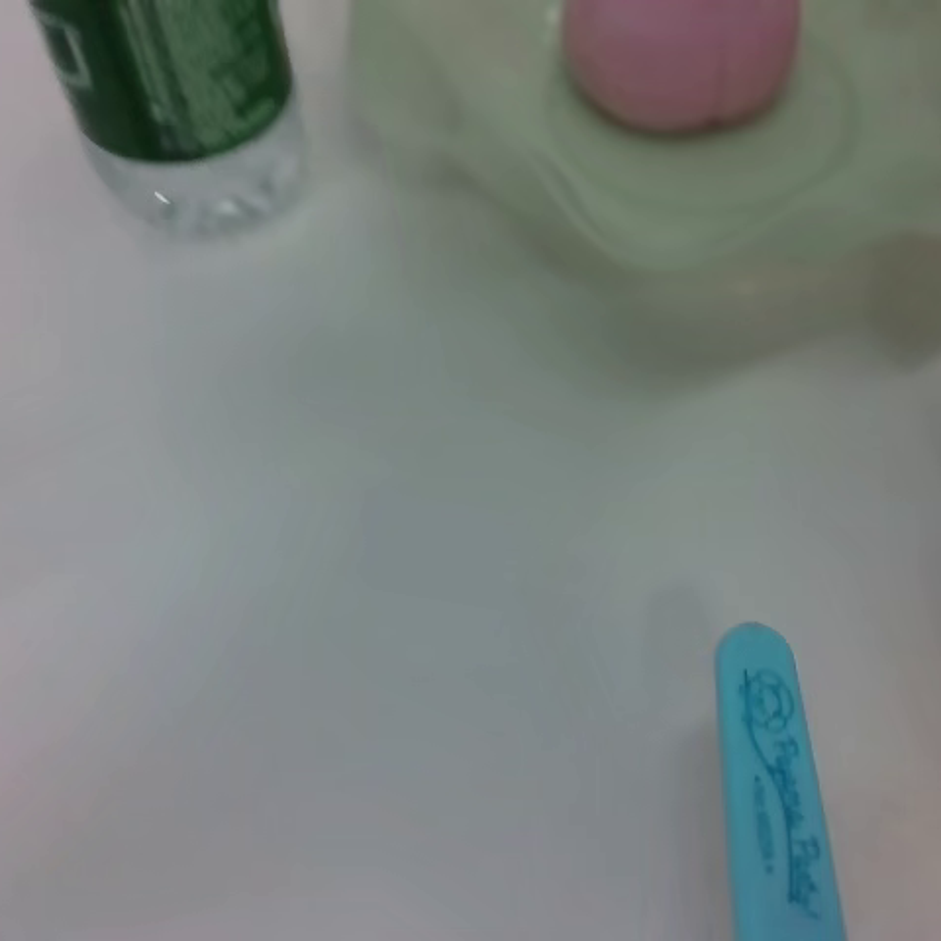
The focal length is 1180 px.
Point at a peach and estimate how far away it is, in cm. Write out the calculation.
Pixel: (681, 48)
Opposite edges: (567, 66), (791, 66)
Apparent size = 791 - 567 = 224 px
Physical size ≈ 6.2 cm
Distance from the camera = focal length * physical size / apparent size = 1180 * 6.2 / 224 = 32.7 cm
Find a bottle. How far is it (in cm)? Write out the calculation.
Pixel: (173, 89)
Opposite edges: (75, 119), (298, 119)
Apparent size = 298 - 75 = 223 px
Physical size ≈ 5.5 cm
Distance from the camera = focal length * physical size / apparent size = 1180 * 5.5 / 223 = 29.1 cm
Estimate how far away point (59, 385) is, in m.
0.304
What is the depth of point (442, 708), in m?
0.255
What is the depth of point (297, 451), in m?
0.292
